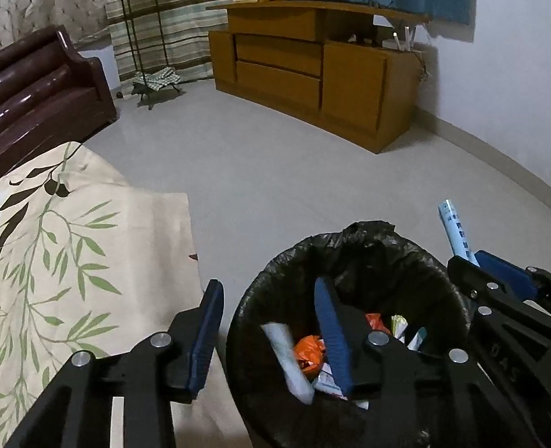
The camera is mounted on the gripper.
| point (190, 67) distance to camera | 197.6 centimetres. |
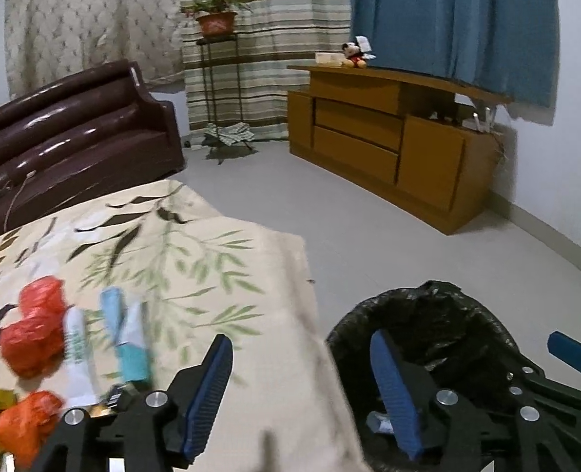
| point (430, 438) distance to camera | 5.7 centimetres. |
